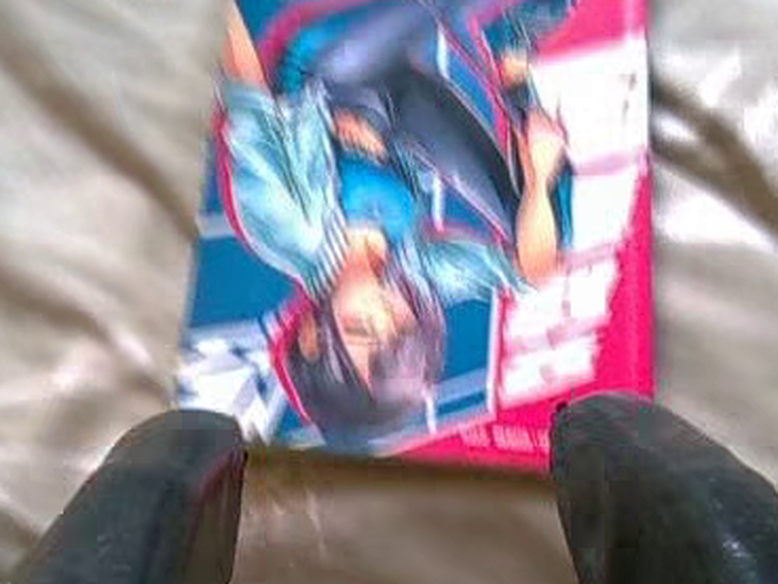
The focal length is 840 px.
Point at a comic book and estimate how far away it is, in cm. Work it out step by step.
Pixel: (421, 263)
Endpoints: (211, 160), (646, 199)
Span in the image = sqrt((646 - 211)^2 + (199 - 160)^2) = 437 px
Real span: about 14.0 cm
Depth = focal length * real span / span in the image = 840 * 14.0 / 437 = 26.9 cm
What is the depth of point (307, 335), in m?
0.259
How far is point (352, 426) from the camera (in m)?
0.253
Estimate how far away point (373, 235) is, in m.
0.267
